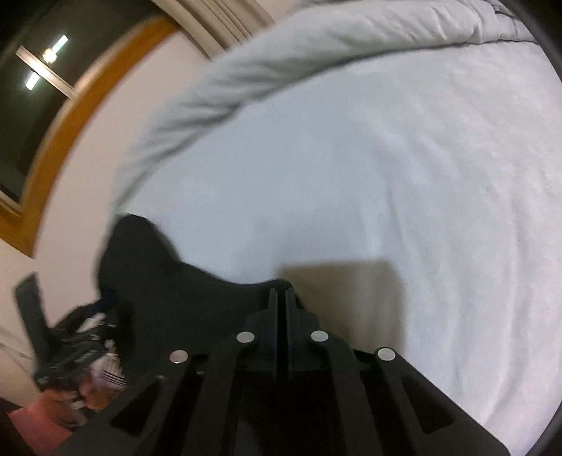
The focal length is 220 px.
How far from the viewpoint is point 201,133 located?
1.269ft

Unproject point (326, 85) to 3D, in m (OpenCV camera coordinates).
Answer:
(0.073, -0.250, 0.282)

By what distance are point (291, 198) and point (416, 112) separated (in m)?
0.182

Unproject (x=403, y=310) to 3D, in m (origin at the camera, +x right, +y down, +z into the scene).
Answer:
(0.082, 0.049, 0.123)

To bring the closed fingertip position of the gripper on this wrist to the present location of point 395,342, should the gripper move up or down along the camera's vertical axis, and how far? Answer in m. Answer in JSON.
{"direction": "down", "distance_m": 0.033}

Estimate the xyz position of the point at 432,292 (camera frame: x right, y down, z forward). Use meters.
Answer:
(0.102, 0.037, 0.116)

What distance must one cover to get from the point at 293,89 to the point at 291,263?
1.033ft

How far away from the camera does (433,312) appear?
111 millimetres

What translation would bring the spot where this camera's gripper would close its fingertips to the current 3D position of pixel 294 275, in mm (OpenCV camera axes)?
(9, -5, 45)

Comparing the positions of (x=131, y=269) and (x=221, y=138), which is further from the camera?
(x=221, y=138)

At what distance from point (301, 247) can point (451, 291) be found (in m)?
0.126

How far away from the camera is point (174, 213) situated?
29.8 centimetres

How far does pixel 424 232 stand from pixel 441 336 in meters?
0.078

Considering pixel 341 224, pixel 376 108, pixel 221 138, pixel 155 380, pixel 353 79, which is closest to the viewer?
pixel 155 380

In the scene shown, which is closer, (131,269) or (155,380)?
(155,380)

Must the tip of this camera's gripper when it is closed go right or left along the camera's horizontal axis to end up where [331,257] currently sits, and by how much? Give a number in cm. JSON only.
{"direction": "right", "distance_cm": 3.7}

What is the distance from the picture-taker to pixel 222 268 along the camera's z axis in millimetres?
212

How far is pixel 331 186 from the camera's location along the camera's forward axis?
194 mm

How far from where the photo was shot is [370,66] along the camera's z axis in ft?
0.854

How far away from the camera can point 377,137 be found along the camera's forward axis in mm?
192

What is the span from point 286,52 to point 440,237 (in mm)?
364

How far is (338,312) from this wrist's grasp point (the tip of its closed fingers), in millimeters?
46

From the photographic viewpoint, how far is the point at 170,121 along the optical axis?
0.362m

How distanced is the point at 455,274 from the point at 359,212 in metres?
0.093

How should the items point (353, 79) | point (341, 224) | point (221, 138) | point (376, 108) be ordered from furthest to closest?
point (221, 138) → point (353, 79) → point (376, 108) → point (341, 224)

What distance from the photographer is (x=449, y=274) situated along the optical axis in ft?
0.374

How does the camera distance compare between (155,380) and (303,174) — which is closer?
(155,380)
